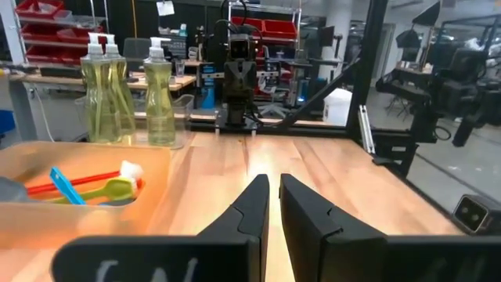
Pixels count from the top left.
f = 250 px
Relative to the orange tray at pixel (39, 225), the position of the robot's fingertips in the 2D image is higher.
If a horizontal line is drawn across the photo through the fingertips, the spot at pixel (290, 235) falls below it.
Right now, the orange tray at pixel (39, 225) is 321 mm from the gripper tips.
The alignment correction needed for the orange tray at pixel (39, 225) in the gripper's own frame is 256 mm left and 133 mm down.
